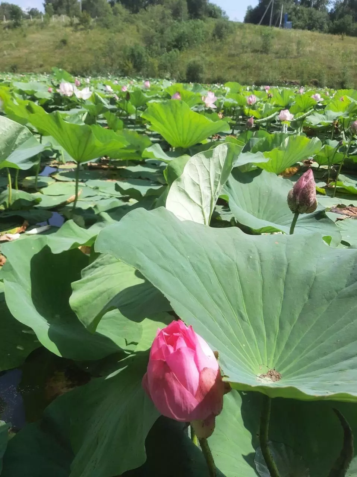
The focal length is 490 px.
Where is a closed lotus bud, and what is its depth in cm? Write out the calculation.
Pixel: (185, 378)
Endpoints: (166, 327), (205, 436)
Span in the image = √((205 - 166)² + (436 - 327)²) = 116 px
Actual span ≈ 12.3 cm
Depth = focal length × actual span / span in the image = 490 × 12.3 / 116 = 52.0 cm
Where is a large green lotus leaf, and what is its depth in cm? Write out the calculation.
Pixel: (272, 206)
Endpoints: (226, 184), (340, 237)
Span in the image = √((340 - 226)² + (237 - 184)²) = 126 px
Actual span ≈ 31.0 cm
Depth = focal length × actual span / span in the image = 490 × 31.0 / 126 = 120.6 cm
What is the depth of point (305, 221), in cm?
114.6
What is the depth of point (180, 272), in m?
0.623
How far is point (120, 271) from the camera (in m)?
0.852
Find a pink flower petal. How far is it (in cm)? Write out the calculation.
Pixel: (185, 368)
Endpoints: (177, 349), (195, 394)
Span in the image = √((195 - 177)² + (394 - 349)²) = 48 px
Actual span ≈ 5.0 cm
Depth = focal length × actual span / span in the image = 490 × 5.0 / 48 = 51.0 cm
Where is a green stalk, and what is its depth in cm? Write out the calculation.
Pixel: (341, 165)
Endpoints: (333, 196), (351, 137)
Span in the image = √((351 - 333)² + (196 - 137)²) = 62 px
Actual span ≈ 23.2 cm
Depth = focal length × actual span / span in the image = 490 × 23.2 / 62 = 183.4 cm
